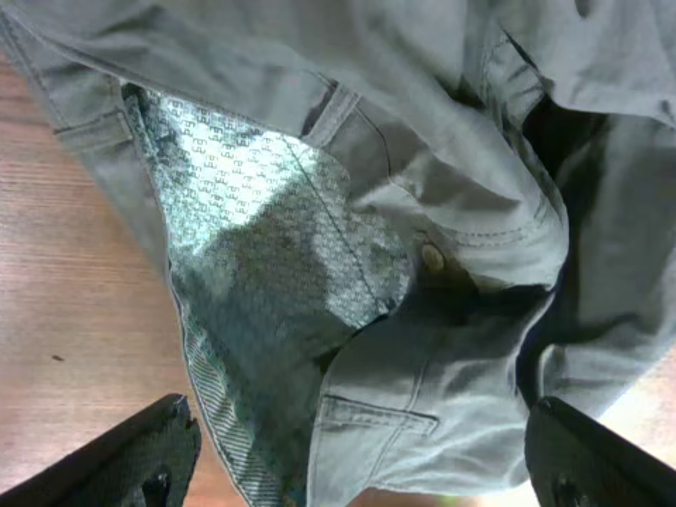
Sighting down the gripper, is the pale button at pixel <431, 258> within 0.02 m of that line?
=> no
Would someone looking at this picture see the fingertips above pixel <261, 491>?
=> Yes.
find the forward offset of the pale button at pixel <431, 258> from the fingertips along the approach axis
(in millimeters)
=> The pale button at pixel <431, 258> is 130 mm ahead.
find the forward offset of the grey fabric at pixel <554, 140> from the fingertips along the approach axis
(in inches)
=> Approximately 6 in.
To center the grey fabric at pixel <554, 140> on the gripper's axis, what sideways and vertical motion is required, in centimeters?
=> The sideways and vertical offset from the gripper's axis to the grey fabric at pixel <554, 140> is 9 cm to the right and 3 cm up.
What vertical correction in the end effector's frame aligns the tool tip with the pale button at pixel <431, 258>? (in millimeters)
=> The TCP, moving up or down in gripper coordinates to center on the pale button at pixel <431, 258>, needs to go 25 mm down.
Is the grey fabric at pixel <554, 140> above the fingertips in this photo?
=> Yes.
